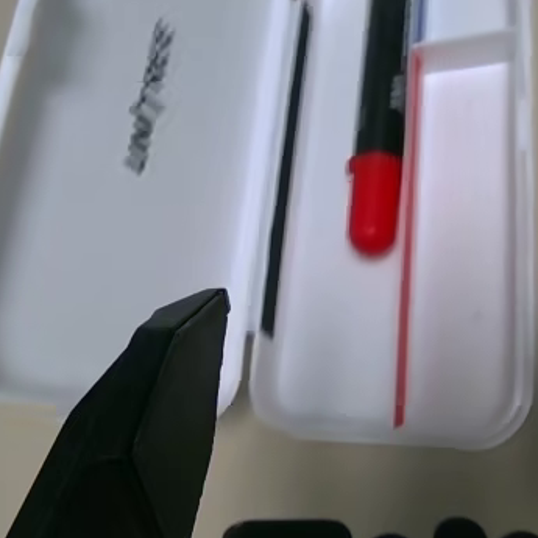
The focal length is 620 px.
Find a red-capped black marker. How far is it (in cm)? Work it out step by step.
Pixel: (375, 167)
Edge pixels: (363, 97), (405, 100)
Apparent size = √((405 - 363)² + (100 - 97)²) = 42 px
Real size ≈ 1.5 cm
Distance from the camera = focal length · real size / apparent size = 620 · 1.5 / 42 = 22.1 cm
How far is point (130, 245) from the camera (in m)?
0.183
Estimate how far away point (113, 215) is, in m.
0.180
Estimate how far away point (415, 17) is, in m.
0.229
